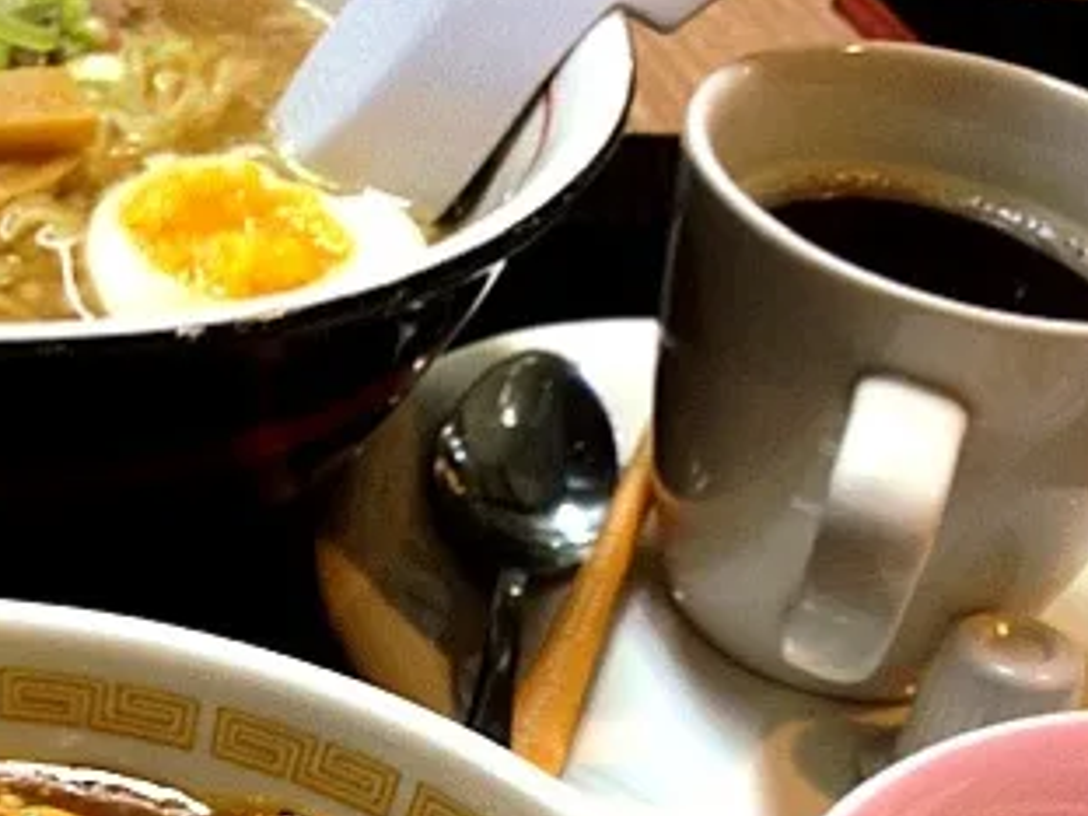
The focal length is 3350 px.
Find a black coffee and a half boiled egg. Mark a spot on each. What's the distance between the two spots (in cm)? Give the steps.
Black coffee: at (949, 253), depth ≈ 52.4 cm
Half boiled egg: at (236, 239), depth ≈ 56.2 cm
Gap in the image plane ≈ 11.4 cm
Depth gap = 56.2 − 52.4 = 3.8 cm
Total distance = √(gap in the image plane² + depth gap²) = √(11.4² + 3.8²) = 12.0 cm
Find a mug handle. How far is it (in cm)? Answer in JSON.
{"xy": [872, 527], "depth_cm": 48.3}
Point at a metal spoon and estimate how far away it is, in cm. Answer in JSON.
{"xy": [519, 499], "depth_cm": 53.2}
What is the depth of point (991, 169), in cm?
53.6
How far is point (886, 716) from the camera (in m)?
0.53
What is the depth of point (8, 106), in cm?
57.1
